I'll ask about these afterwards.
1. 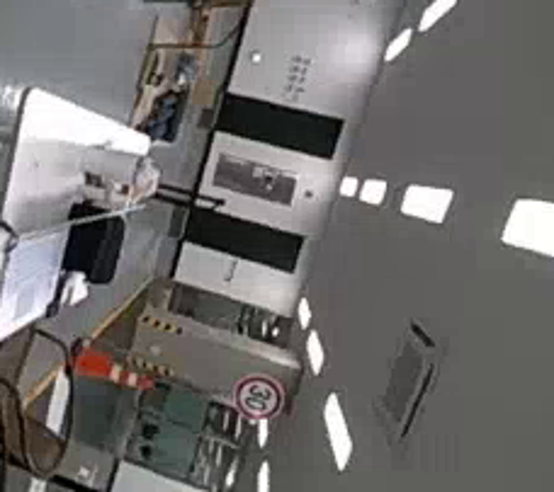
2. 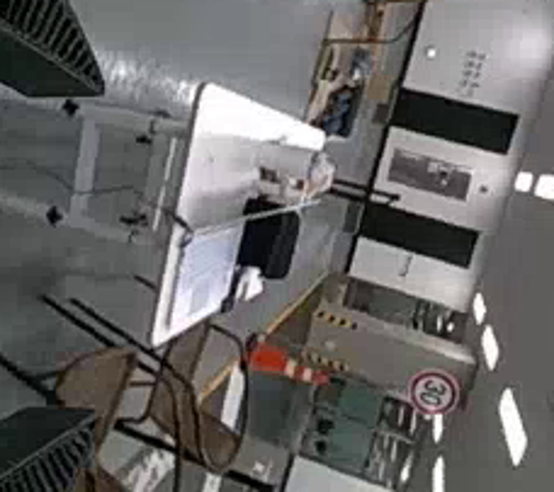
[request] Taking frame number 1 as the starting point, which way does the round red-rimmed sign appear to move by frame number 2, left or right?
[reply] Right.
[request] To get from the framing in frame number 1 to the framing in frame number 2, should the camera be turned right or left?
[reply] Left.
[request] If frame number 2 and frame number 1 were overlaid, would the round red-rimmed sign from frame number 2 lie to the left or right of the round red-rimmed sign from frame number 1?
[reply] Right.
